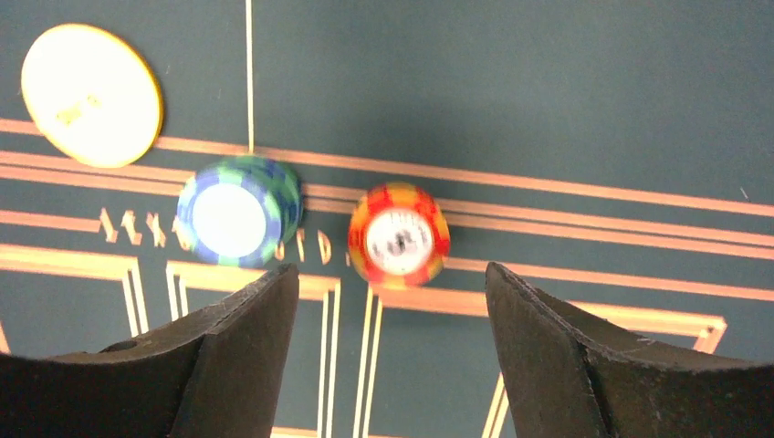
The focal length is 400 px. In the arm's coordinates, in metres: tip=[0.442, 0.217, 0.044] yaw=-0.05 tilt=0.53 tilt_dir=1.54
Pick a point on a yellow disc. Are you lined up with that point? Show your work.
Yellow disc: pixel (89, 87)
Where the gripper would land: (390, 279)
Gap right in the picture ~ -0.110 m
Gap up in the picture ~ 0.075 m
Picture right, in the arm's axes = (cos(yaw), sin(yaw)) = (cos(-0.05), sin(-0.05)) = (0.999, -0.050)
Picture up, in the arm's axes = (-sin(yaw), cos(yaw)) = (0.050, 0.999)
Move = gap right * picture right + gap up * picture up = -0.110 * (0.999, -0.050) + 0.075 * (0.050, 0.999) = (-0.106, 0.080) m
Goal = tip + move = (0.442, 0.217) + (-0.106, 0.080) = (0.336, 0.297) m
Length of the move = sqrt((-0.106)**2 + 0.080**2) = 0.133 m
Lined up (within 0.02 m)? 0.133 >= 0.02, so no
